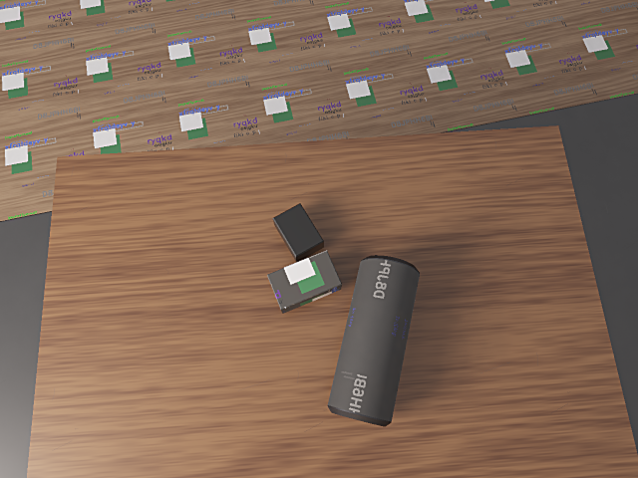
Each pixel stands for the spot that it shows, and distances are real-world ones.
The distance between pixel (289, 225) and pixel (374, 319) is 4.7 inches.
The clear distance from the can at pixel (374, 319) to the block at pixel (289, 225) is 1.5 inches.
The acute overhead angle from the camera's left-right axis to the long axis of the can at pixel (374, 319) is 76 deg.
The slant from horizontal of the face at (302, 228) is 0 deg.
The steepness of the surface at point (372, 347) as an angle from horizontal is 6 deg.
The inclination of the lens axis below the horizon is 73 deg.
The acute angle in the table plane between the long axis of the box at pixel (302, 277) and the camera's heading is 67 deg.
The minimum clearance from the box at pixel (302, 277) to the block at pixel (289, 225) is 0.2 inches.
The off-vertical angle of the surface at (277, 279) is 90 deg.
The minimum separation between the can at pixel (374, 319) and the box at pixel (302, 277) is 0.4 inches.
